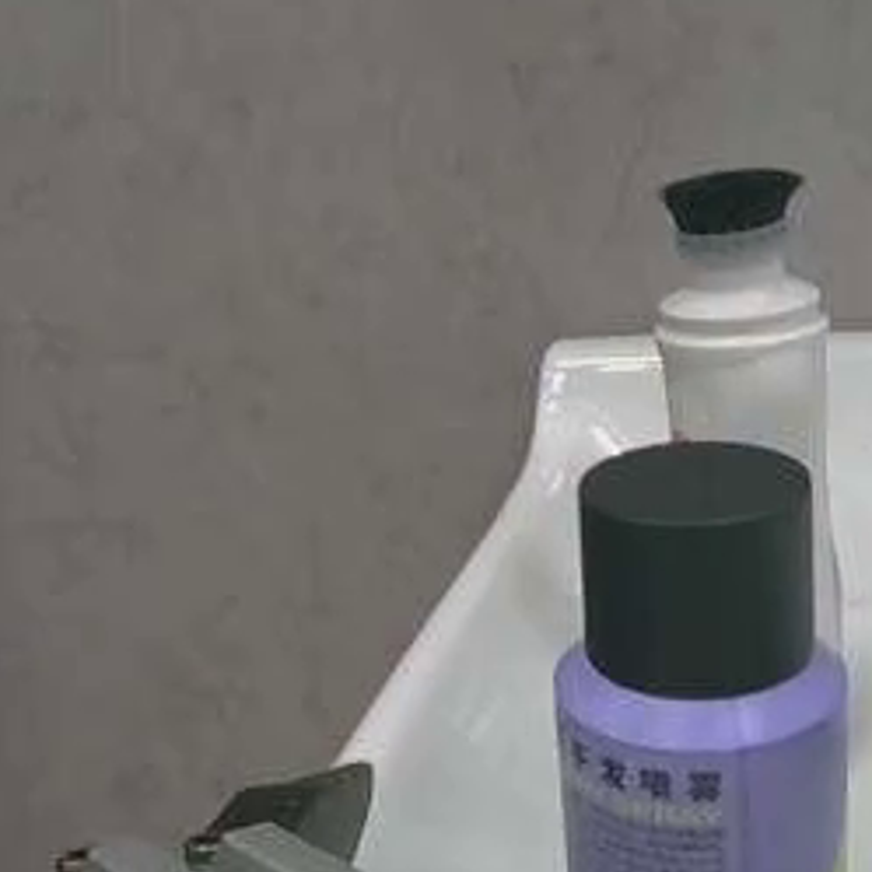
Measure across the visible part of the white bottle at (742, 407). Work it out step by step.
Physical span ≈ 3.5 cm
Opposite edges: (670, 411), (827, 404)
Apparent span = √((827 − 670)² + (411 − 404)²) = 157 px
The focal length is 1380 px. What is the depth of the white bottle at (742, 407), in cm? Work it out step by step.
Distance from the camera = focal length × physical span ÷ apparent span = 1380 × 3.5 ÷ 157 = 30.8 cm
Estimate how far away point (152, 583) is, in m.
0.555
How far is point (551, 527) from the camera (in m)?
0.394
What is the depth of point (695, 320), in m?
0.298
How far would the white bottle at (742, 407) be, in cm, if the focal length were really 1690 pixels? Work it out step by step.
Distance from the camera = focal length × physical span ÷ apparent span = 1690 × 3.5 ÷ 157 = 37.7 cm
